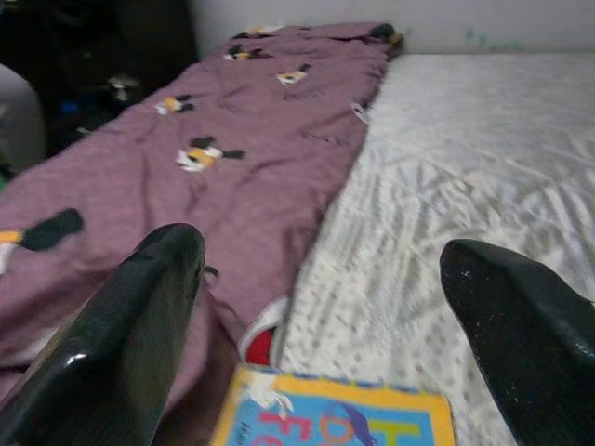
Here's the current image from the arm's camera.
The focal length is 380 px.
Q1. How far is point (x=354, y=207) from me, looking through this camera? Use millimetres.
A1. 571 mm

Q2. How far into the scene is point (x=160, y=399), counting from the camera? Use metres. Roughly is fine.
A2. 0.08 m

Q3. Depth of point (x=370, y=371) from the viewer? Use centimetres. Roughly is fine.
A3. 36 cm

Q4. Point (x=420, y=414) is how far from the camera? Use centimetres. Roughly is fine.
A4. 31 cm

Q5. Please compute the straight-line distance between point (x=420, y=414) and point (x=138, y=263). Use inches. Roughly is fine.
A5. 12 in

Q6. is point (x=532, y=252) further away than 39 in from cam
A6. No

